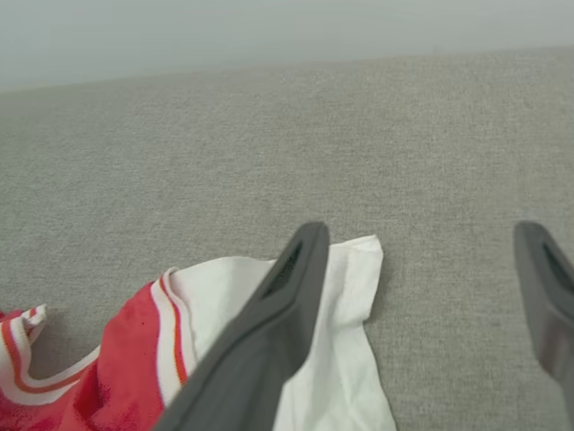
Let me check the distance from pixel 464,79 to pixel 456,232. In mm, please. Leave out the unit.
159

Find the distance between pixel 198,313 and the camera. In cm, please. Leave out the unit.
21.5

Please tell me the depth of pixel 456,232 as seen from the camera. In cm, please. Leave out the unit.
23.7

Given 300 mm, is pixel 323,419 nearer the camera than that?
yes

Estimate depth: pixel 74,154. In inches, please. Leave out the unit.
15.7

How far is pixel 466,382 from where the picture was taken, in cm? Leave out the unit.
18.8

